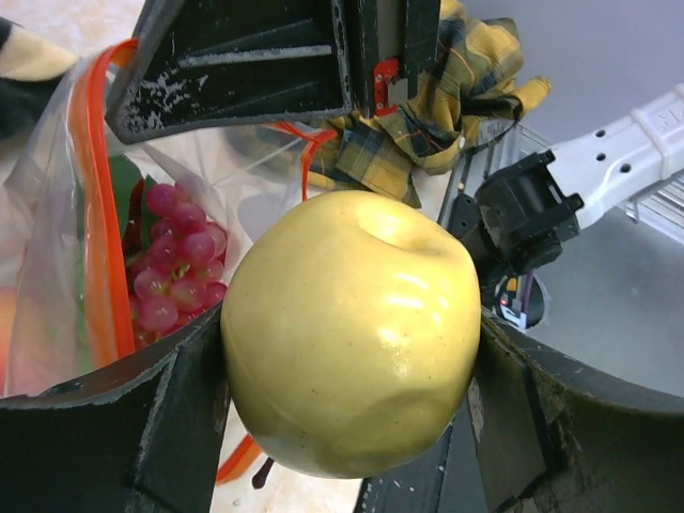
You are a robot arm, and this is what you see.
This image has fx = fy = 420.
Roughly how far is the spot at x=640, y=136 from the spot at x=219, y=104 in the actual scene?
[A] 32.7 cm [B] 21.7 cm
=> A
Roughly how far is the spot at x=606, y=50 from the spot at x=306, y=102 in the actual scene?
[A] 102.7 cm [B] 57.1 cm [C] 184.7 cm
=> B
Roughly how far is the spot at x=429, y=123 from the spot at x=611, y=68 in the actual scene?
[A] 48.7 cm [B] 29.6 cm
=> B
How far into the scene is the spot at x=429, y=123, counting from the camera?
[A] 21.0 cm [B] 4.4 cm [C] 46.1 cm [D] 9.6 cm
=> C
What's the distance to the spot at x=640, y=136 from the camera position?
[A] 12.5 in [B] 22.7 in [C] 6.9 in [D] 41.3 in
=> A
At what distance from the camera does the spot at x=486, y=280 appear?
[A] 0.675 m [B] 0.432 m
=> B
